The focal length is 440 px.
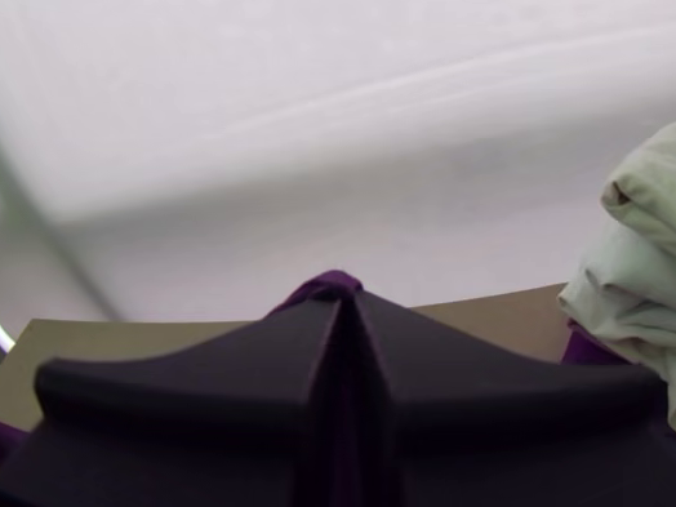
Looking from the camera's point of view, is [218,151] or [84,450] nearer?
[84,450]

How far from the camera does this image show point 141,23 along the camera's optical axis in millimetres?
388

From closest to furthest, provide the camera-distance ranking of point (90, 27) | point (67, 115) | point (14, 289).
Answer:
point (90, 27) < point (67, 115) < point (14, 289)

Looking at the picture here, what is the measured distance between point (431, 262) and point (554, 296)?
173 mm

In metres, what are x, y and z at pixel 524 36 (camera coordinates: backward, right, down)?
(-0.344, 0.172, -0.193)

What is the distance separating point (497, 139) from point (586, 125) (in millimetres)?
98

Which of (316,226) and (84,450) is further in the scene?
(316,226)

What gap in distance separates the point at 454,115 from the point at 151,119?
34.0 centimetres

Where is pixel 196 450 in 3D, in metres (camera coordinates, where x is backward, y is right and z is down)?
(-0.041, -0.014, 0.021)

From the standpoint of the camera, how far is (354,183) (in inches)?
18.95

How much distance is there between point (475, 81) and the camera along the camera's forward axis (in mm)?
383

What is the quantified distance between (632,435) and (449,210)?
46.0cm

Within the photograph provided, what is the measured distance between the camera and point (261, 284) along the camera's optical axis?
0.61 m

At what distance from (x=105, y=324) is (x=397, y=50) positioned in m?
0.58

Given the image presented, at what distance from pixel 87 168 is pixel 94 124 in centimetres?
8.0

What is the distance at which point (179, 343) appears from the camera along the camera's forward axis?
1.756 feet

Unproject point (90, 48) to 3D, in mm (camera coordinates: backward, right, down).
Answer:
(-414, -290, -225)

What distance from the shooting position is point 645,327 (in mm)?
229

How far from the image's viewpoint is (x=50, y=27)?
0.40m

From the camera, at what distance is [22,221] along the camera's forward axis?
2.099 ft

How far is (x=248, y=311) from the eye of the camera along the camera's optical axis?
659 mm

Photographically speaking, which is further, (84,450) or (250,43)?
(250,43)

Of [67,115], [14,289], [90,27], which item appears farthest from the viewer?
[14,289]
